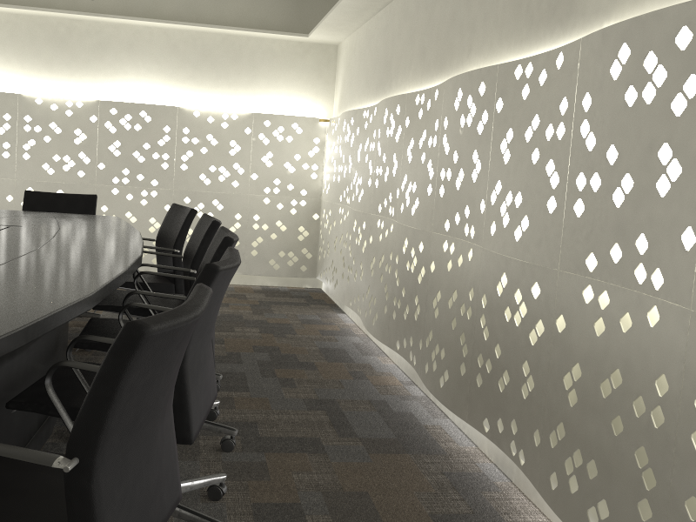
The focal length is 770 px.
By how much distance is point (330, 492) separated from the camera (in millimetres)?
2416

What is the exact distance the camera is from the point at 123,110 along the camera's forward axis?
5869 millimetres

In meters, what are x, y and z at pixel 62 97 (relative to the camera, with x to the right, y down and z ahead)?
(-2.19, -1.25, 5.81)

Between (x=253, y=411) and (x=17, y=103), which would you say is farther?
(x=17, y=103)

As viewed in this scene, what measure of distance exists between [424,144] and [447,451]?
1.42 m

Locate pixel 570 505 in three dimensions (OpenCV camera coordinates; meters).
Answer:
(0.58, 0.64, 2.07)

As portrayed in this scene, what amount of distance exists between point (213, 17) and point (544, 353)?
467cm

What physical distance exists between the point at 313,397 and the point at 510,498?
114 centimetres

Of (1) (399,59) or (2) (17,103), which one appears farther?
(2) (17,103)

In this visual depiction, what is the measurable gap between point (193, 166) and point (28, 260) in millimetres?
3792

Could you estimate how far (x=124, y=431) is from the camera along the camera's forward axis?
1205mm

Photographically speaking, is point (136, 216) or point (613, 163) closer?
point (613, 163)

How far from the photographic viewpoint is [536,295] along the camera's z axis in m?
2.52

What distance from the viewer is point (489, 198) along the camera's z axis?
275 centimetres

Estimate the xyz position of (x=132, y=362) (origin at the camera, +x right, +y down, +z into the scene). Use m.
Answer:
(-0.32, 0.15, 1.13)

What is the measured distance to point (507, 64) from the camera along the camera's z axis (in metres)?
2.67

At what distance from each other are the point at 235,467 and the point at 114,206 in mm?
3883

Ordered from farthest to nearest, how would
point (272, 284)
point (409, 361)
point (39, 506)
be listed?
point (272, 284)
point (409, 361)
point (39, 506)

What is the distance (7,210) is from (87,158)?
2.02 meters

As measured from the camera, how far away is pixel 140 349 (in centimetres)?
113

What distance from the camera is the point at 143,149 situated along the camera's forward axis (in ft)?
19.5

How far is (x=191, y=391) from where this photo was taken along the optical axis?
74.3 inches

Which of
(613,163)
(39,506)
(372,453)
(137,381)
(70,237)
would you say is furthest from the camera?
(70,237)
